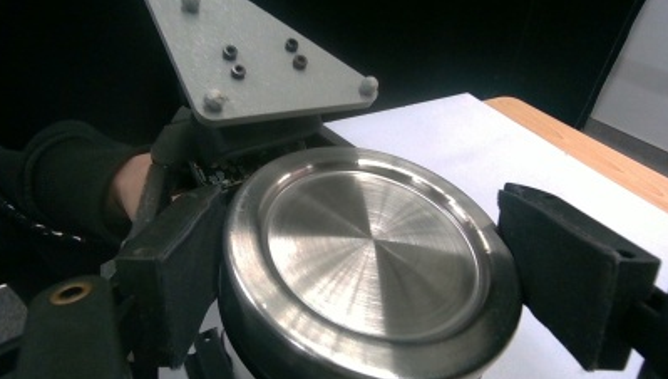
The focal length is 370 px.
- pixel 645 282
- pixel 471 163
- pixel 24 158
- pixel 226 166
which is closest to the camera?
pixel 645 282

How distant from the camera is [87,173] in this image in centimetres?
22.4

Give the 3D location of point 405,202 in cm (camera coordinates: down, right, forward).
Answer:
(0.3, 1.9, 9.8)

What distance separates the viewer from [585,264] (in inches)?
2.76

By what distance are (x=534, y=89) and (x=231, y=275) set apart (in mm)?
1636

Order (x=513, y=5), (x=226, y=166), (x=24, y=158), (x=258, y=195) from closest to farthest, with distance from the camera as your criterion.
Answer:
(x=258, y=195) < (x=226, y=166) < (x=24, y=158) < (x=513, y=5)

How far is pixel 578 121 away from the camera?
1686mm

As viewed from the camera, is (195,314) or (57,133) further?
(57,133)

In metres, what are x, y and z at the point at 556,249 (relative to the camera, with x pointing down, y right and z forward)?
(0.013, 0.047, 0.077)

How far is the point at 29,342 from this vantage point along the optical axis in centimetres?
4.9

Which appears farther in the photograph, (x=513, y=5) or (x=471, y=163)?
(x=513, y=5)

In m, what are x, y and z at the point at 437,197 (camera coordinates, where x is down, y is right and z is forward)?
(0.002, 0.029, 0.102)

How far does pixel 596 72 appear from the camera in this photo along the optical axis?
155.4 cm

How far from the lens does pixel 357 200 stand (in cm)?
9.6

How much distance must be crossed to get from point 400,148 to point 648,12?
62.30 inches

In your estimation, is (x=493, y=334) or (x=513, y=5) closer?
(x=493, y=334)

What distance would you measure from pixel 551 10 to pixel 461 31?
400 mm

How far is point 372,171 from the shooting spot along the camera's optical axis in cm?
10.6

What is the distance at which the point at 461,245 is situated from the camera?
0.091 metres

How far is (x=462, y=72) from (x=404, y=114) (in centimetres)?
78.3

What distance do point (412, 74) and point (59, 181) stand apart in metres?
1.040

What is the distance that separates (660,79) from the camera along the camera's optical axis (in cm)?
142.5

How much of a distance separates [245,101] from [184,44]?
0.025m
